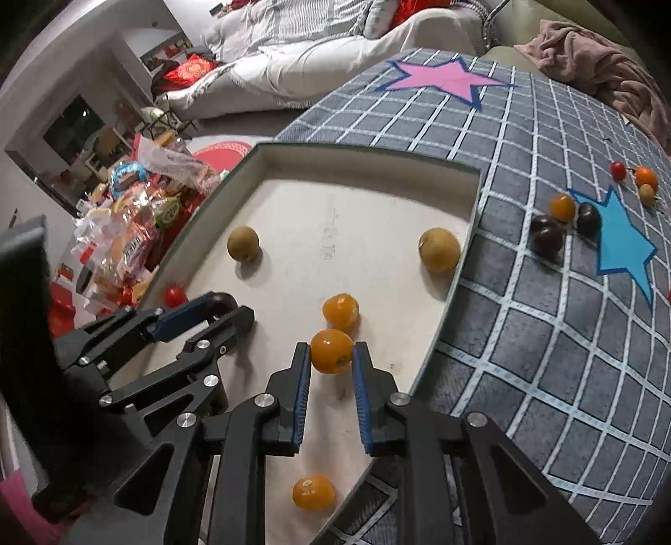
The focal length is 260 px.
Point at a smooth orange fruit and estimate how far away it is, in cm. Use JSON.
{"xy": [331, 347], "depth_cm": 12.1}
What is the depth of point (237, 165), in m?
0.219
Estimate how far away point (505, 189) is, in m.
0.162
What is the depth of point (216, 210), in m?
0.214
